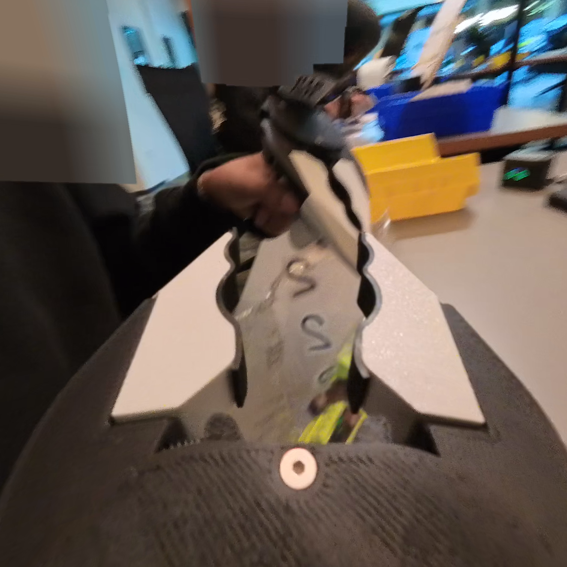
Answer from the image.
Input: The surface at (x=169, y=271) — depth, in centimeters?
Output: Estimated at 38.1 centimeters.
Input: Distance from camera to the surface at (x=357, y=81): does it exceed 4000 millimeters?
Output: No.
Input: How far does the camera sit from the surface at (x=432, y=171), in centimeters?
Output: Roughly 47.8 centimeters from the viewpoint.
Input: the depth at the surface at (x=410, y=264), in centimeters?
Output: 42.6 centimeters or so.
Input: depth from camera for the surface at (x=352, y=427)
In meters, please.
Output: 0.258 meters, roughly.
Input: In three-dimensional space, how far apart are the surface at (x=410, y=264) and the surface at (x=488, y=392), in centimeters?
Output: Best guess: 39.1 centimeters.
